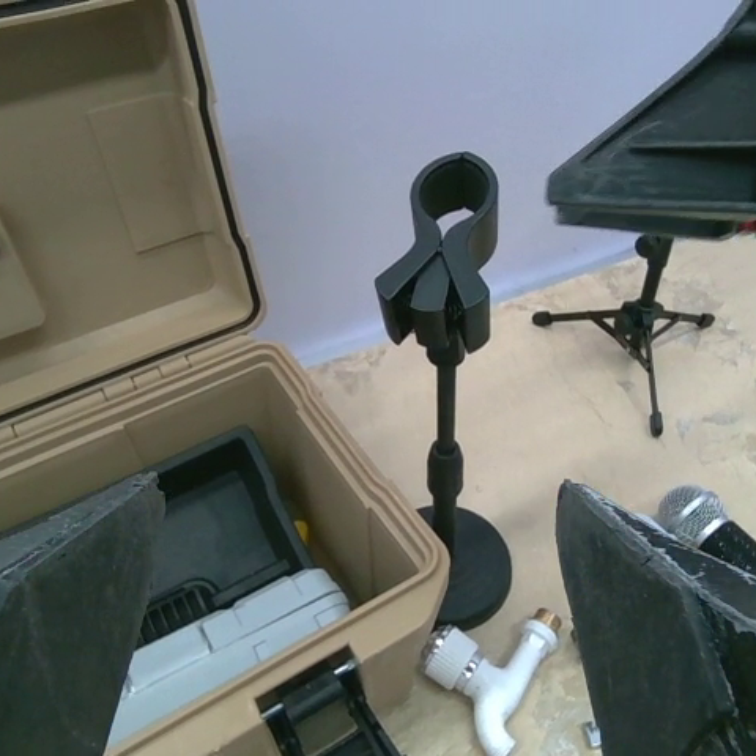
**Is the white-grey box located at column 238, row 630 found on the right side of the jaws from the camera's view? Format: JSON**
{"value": false}

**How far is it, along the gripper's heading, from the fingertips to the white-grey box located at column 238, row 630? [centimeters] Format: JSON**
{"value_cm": 6.1}

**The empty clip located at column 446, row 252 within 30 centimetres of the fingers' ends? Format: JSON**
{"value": true}

